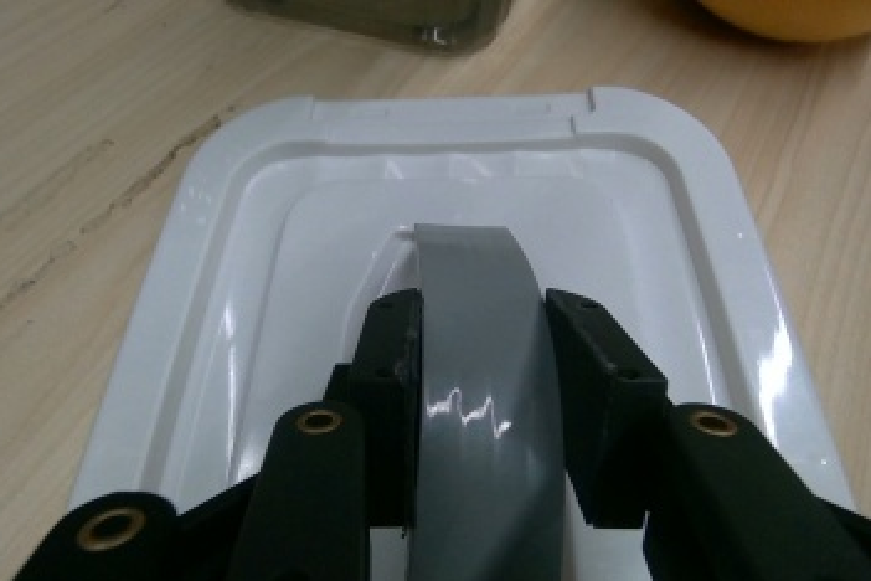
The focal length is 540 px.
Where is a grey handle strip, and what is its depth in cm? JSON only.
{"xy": [485, 373], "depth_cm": 9.1}
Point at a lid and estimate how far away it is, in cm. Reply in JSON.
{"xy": [676, 234], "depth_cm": 17.7}
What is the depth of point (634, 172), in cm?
18.7
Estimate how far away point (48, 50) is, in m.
0.208
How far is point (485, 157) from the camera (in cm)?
18.7
